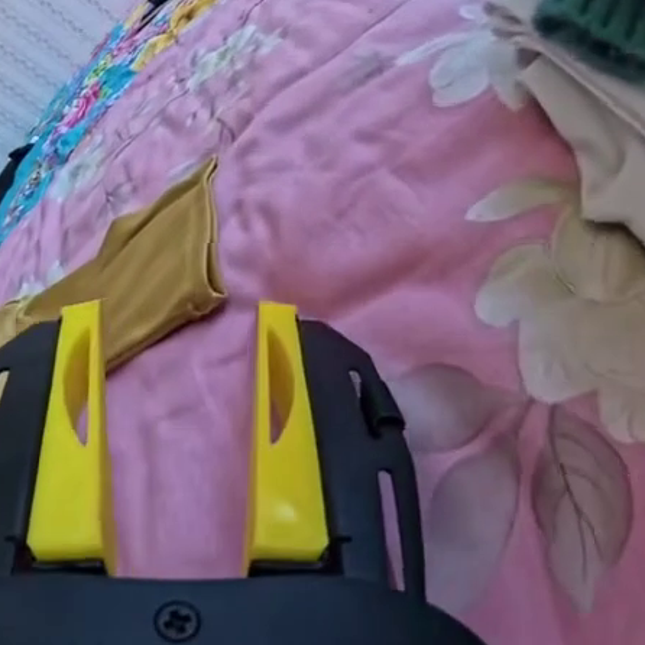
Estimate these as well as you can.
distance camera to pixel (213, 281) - 201mm
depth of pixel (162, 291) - 216mm
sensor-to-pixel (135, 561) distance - 147mm
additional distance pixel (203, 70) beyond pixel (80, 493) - 310mm
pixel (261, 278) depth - 185mm
